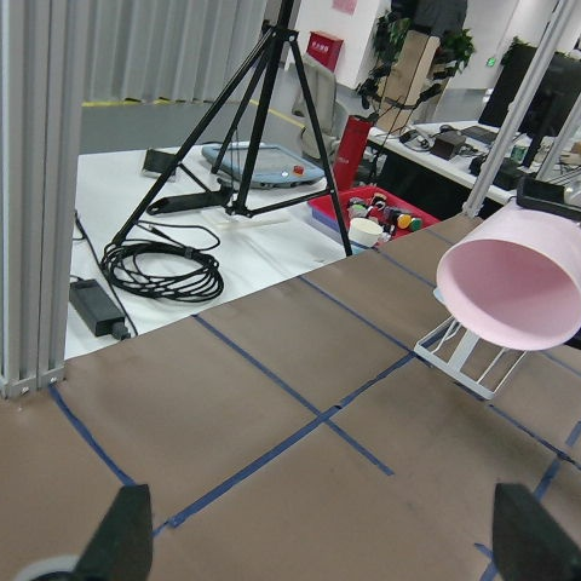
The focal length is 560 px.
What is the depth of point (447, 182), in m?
2.072
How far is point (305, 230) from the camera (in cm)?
130.8
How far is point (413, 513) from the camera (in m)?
0.605
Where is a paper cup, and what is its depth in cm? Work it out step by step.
Location: (513, 281)
Endpoints: (495, 344), (536, 211)
Apparent size = sqrt((536 - 495)**2 + (344 - 211)**2) = 139 px
Real size ~ 9.7 cm
Depth = focal length * real size / apparent size = 560 * 9.7 / 139 = 39.1 cm
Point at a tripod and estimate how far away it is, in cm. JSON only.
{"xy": [263, 59], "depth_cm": 106.2}
